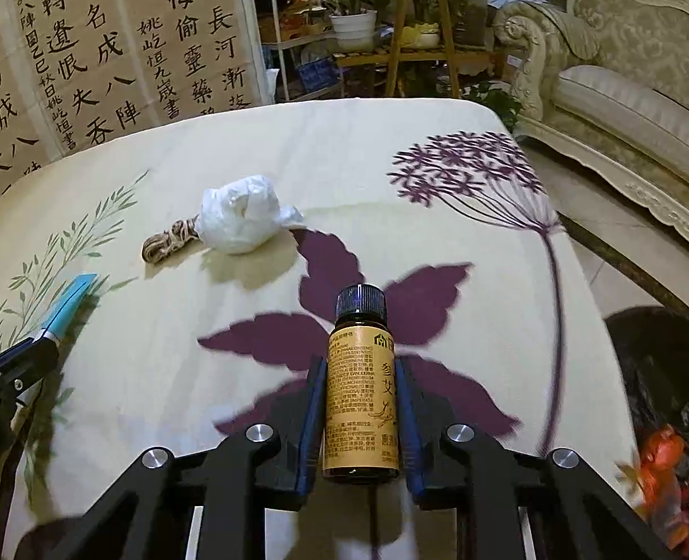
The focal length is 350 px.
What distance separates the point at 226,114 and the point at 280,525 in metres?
0.373

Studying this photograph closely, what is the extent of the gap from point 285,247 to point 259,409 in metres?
0.090

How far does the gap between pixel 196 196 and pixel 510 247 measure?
209mm

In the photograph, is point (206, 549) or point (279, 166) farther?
point (279, 166)

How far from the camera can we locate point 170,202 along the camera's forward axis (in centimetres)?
23.2

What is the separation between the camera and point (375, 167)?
8.94 inches

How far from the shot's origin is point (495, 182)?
0.203 metres

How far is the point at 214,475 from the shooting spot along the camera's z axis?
0.062m

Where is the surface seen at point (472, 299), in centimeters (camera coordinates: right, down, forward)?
(5.8, 0.9, 14.9)

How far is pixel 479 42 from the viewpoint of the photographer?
3.081 feet

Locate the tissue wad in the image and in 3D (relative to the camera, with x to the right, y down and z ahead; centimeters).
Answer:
(243, 221), at (-5.1, -3.0, 16.9)

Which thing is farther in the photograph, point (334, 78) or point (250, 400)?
point (334, 78)

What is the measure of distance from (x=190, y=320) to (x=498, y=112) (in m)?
1.354

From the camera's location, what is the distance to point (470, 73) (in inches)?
77.93

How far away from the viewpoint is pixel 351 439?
93mm

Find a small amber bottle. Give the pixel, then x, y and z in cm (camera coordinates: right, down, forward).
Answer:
(361, 387), at (0.5, 3.3, 10.2)

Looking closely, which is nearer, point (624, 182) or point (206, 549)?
point (206, 549)

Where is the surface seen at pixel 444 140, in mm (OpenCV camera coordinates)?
(77, -109, 246)

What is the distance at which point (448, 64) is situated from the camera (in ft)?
3.143
